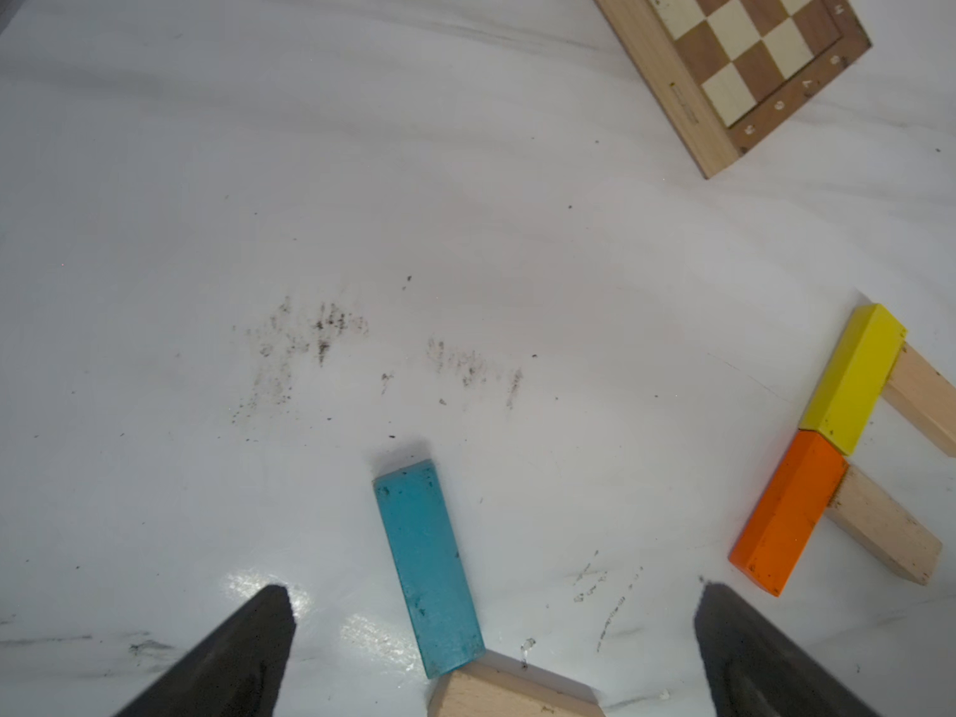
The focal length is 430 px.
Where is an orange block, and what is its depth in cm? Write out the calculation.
Location: (808, 476)
Endpoints: (752, 579), (826, 440)
Apparent span = √((826 - 752)² + (579 - 440)²) = 157 px
Actual span ≈ 9.0 cm
Distance = focal length · actual span / apparent span = 430 · 9.0 / 157 = 24.6 cm
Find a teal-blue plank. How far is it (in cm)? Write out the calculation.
Location: (407, 492)
Endpoints: (401, 469), (457, 667)
Apparent span = √((457 - 401)² + (667 - 469)²) = 206 px
Actual span ≈ 9.2 cm
Distance = focal length · actual span / apparent span = 430 · 9.2 / 206 = 19.2 cm
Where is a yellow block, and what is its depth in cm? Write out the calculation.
Location: (846, 393)
Endpoints: (826, 437), (887, 310)
Apparent span = √((887 - 826)² + (437 - 310)²) = 141 px
Actual span ≈ 8.8 cm
Distance = focal length · actual span / apparent span = 430 · 8.8 / 141 = 26.8 cm
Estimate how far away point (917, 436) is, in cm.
28.8
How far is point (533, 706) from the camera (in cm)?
20.7
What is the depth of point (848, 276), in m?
0.281
